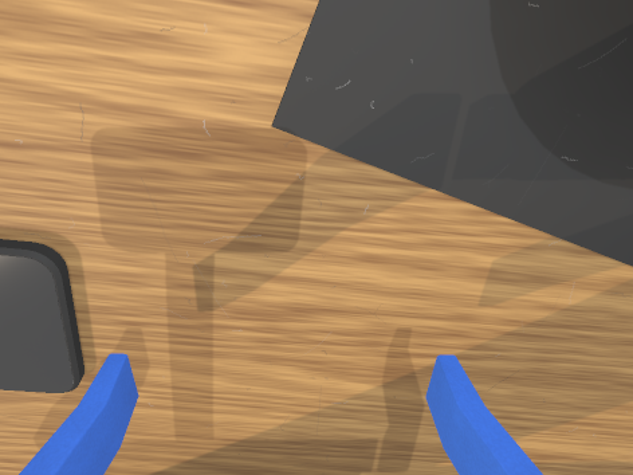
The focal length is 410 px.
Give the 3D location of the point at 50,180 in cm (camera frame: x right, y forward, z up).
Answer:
(-8.7, 12.7, 1.8)

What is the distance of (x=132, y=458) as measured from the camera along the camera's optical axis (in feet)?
0.670

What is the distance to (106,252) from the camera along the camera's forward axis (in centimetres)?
14.2

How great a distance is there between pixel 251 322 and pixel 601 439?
19.4 centimetres

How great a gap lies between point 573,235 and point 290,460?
169mm

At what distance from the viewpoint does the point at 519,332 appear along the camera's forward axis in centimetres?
18.0

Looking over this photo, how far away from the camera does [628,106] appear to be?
132mm

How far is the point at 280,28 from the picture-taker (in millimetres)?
112

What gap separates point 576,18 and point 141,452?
0.246m

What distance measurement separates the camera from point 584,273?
16.6cm

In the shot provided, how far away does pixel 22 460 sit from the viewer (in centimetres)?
19.9

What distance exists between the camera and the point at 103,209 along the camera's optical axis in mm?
134

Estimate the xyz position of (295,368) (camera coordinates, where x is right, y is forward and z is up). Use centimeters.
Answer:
(-1.0, 18.0, -5.7)

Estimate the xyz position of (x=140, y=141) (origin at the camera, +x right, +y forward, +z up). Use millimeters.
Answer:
(-55, 124, 30)

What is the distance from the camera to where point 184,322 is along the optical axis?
162 mm

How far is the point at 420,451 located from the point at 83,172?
20.5 cm

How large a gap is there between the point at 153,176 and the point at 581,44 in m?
0.131
